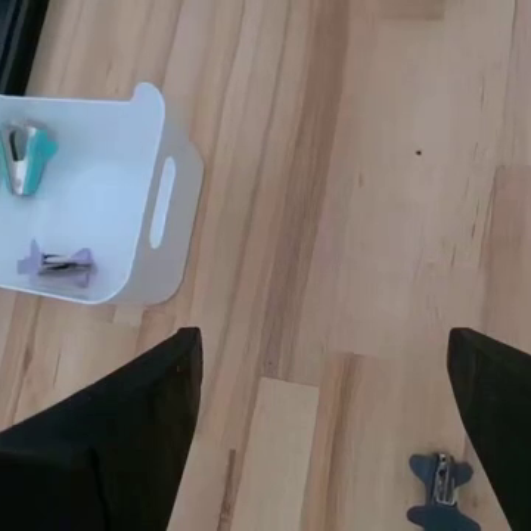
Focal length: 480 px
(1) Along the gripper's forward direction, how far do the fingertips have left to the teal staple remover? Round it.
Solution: 29 cm ahead.
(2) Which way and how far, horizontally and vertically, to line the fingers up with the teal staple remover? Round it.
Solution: Move the gripper 22 cm left and 2 cm up.
